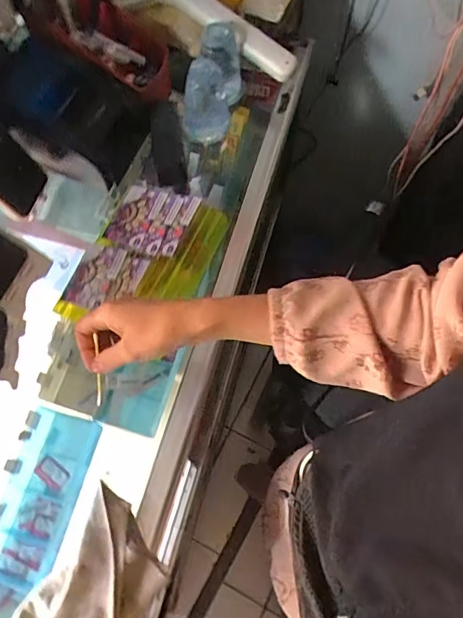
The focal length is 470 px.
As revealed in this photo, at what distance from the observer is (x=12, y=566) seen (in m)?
0.60

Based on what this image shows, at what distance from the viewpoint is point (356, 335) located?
16.05 inches

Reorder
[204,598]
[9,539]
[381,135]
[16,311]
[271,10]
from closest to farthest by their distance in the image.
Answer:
[16,311]
[9,539]
[271,10]
[381,135]
[204,598]

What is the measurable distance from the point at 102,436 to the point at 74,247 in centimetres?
40.2

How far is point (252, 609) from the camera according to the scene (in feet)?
4.04

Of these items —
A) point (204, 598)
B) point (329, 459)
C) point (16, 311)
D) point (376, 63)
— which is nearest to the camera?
point (329, 459)

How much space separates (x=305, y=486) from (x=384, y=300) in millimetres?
189

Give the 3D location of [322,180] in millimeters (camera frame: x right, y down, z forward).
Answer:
(242, -342, 1256)

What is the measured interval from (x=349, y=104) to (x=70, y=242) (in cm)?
62.1

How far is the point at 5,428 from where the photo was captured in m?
0.88

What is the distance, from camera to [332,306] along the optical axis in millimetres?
409

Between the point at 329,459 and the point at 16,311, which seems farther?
the point at 16,311

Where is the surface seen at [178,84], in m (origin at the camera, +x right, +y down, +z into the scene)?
(-0.081, -0.338, 0.712)

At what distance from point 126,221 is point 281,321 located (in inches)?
11.49

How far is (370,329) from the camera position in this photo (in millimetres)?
403

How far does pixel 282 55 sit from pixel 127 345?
0.47m

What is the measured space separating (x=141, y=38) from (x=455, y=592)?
0.70 meters

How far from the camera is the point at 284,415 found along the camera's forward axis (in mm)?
969

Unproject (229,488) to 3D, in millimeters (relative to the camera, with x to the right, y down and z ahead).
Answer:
(-6, 509, 1340)

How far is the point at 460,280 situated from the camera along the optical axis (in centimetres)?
35.5

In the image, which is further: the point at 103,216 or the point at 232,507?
the point at 232,507

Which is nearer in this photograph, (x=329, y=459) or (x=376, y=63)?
(x=329, y=459)

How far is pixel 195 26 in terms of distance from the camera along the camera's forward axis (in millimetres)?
669
